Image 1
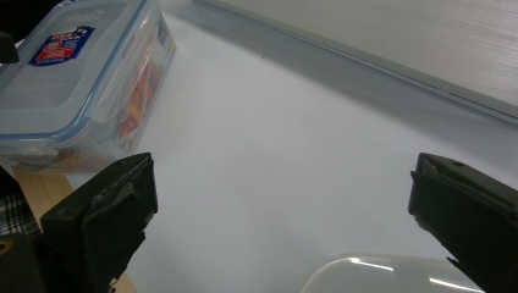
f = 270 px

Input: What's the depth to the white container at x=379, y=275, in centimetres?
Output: 15.7 cm.
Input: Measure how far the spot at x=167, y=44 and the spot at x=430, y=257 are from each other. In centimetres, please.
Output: 30.1 cm.
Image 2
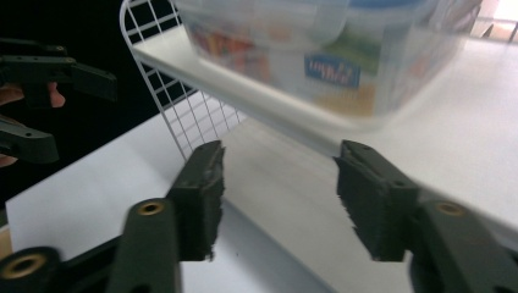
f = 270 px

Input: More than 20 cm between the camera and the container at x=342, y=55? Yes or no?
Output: No.
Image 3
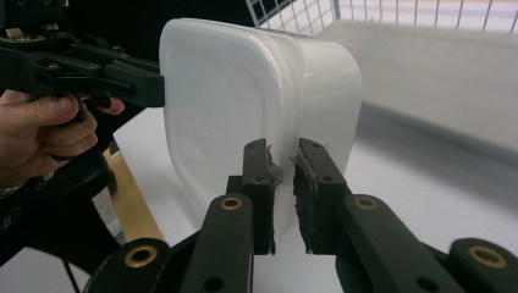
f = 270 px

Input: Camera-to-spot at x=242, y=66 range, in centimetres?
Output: 11.9 cm.
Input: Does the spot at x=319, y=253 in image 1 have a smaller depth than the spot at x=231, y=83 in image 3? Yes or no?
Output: No.
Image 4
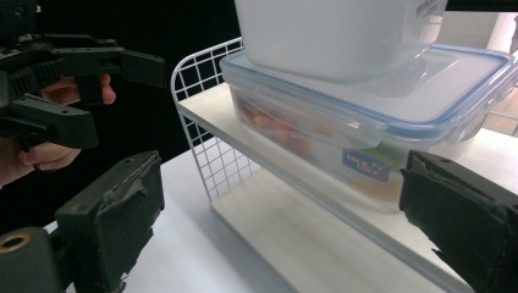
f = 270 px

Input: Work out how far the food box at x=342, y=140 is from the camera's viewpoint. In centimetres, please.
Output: 15.9 cm.
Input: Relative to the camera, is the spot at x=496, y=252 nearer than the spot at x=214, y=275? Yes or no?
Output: Yes.
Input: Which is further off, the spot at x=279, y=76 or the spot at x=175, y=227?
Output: The spot at x=175, y=227.
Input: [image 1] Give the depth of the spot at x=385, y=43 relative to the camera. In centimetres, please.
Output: 23.7 cm.
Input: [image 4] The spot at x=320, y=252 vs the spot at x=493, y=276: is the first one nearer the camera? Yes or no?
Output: No.
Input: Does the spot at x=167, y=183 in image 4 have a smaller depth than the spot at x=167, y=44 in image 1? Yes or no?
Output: No.
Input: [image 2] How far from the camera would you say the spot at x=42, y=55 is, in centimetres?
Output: 23.8 cm.
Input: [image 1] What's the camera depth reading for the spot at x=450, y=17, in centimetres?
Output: 23.8 cm.
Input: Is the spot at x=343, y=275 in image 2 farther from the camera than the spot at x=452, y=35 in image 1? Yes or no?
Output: Yes.
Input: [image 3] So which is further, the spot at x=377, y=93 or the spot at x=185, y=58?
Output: The spot at x=377, y=93.
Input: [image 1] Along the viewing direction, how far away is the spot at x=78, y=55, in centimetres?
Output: 21.8 cm.
